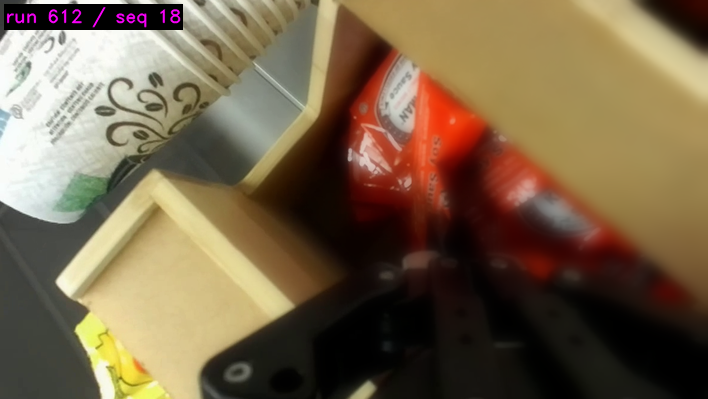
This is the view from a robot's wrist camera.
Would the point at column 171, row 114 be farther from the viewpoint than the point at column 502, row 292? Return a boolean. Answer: true
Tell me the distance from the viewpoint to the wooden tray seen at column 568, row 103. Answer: 119 mm
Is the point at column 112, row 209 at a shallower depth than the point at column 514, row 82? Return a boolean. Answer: false
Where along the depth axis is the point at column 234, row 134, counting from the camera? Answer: 409 mm
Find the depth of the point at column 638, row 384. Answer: 72 mm
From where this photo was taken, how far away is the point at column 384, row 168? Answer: 186 mm
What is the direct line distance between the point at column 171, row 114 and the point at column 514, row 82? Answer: 175 mm
